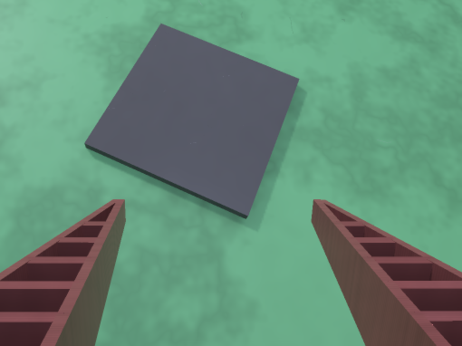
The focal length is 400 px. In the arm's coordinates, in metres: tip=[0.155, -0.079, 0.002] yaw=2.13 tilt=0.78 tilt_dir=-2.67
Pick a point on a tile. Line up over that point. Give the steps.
Tile: pixel (197, 119)
Going straight down, the gripper lands at: (201, 245)
Offset right in the picture ≈ -0.002 m
Offset up in the picture ≈ 0.070 m
Picture right, in the arm's axes = (cos(yaw), sin(yaw)) = (cos(2.13), sin(2.13)) = (-0.531, 0.848)
Picture up, in the arm's axes = (-sin(yaw), cos(yaw)) = (-0.848, -0.531)
Move = offset right × picture right + offset up × picture up = -0.002 × (-0.531, 0.848) + 0.070 × (-0.848, -0.531) = (-0.058, -0.039) m
Target = tip + move = (0.155, -0.079) + (-0.058, -0.039) = (0.097, -0.118) m
Length of the move = √((-0.058)² + (-0.039)²) = 0.070 m
Lined up to begin with (within 0.02 m)? 0.070 ≥ 0.02, so no
